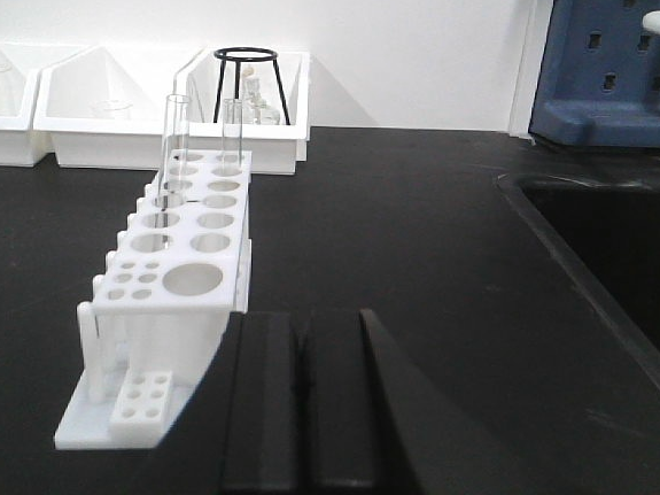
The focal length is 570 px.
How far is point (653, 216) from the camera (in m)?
0.678
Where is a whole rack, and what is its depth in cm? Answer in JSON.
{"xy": [178, 278], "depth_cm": 30.3}
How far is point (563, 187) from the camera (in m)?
0.681
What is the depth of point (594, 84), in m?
0.810
